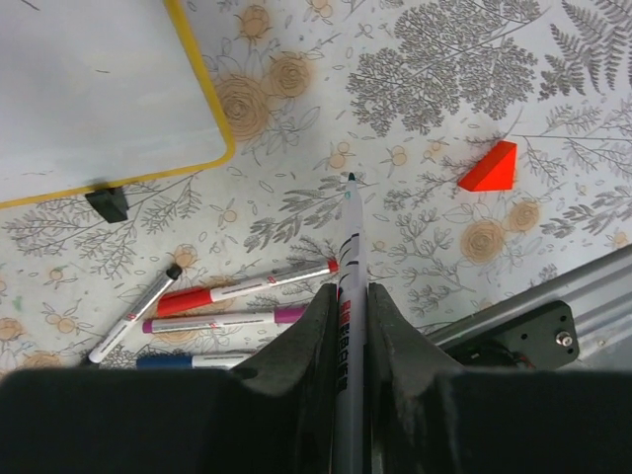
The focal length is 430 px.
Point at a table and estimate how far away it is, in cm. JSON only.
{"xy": [545, 79], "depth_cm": 32.6}
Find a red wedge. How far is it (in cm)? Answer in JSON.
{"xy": [491, 168], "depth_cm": 31.8}
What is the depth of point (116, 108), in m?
0.22
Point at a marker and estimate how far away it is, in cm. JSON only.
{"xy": [352, 237], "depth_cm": 15.7}
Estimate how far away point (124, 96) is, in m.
0.22
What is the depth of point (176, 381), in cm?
3.3
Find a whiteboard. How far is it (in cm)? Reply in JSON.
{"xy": [51, 89], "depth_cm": 19.7}
